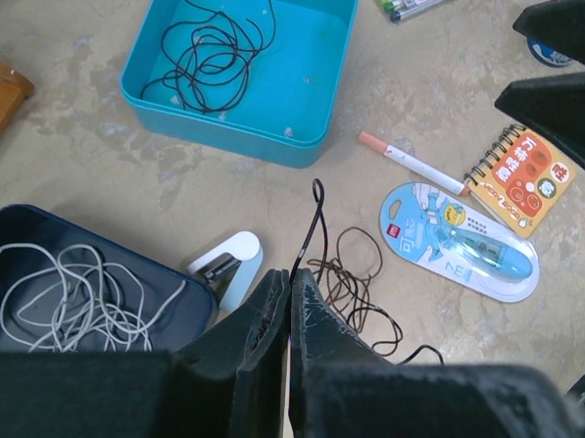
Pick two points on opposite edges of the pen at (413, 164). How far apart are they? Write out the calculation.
Real size ≈ 12.3 cm
Edges: (359, 135), (467, 193)
Size in pixels = √((467 − 359)² + (193 − 135)²) = 123 px
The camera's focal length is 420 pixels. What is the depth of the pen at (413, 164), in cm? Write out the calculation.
Distance from the camera = focal length × real size / size in pixels = 420 × 12.3 / 123 = 42.0 cm
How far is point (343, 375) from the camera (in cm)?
3.2
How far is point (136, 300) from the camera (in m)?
0.37
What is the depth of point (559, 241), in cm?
43.0
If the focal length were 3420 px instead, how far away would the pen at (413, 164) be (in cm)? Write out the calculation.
Distance from the camera = focal length × real size / size in pixels = 3420 × 12.3 / 123 = 342.0 cm
